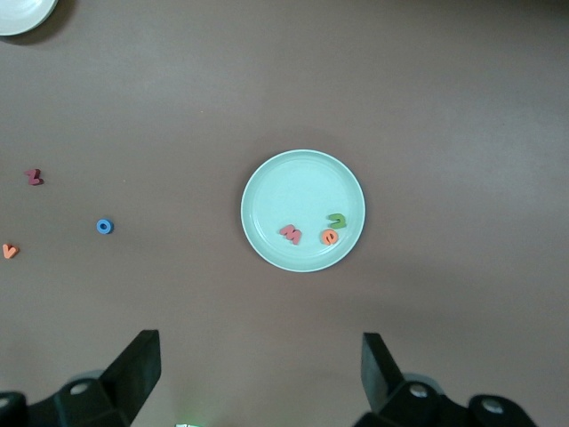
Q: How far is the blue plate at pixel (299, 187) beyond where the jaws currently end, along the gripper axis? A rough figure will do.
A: It's 41 centimetres.
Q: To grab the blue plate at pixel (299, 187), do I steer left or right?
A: My answer: right.
